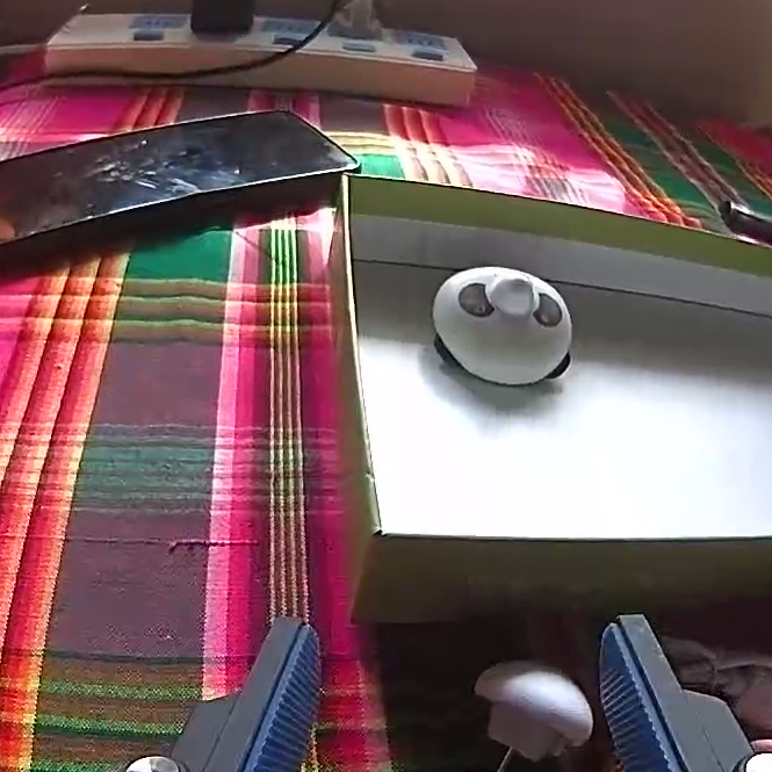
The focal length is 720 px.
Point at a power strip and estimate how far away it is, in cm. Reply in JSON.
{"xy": [266, 38], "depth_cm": 35.1}
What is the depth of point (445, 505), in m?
0.18
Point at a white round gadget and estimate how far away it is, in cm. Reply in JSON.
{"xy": [500, 322], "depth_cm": 21.7}
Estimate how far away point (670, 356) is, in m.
0.26
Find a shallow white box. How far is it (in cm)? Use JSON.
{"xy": [642, 557], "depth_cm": 15.1}
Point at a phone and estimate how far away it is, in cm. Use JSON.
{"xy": [156, 180], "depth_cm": 24.3}
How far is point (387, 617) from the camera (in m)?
0.16
